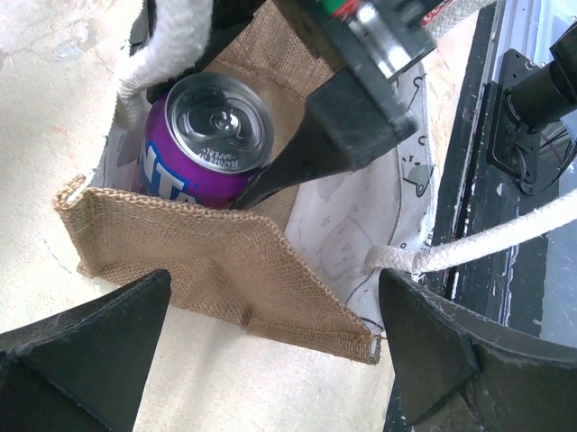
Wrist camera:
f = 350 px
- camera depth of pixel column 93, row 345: 9cm
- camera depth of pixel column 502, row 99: 45cm
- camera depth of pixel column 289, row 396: 26cm
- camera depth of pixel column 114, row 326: 10cm
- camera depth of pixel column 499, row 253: 37cm
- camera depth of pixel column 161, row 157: 16cm
